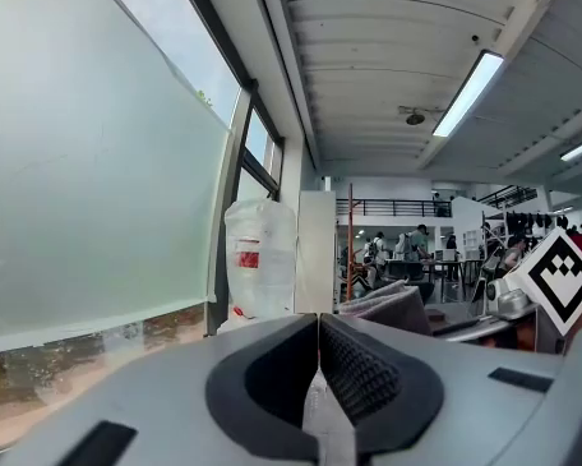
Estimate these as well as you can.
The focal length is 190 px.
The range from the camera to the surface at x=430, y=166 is 2.85 meters.
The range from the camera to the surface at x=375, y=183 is 3.65 meters.
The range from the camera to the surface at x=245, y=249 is 0.71 meters.
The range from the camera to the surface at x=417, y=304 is 0.15 meters.
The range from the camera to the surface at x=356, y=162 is 3.25 meters.
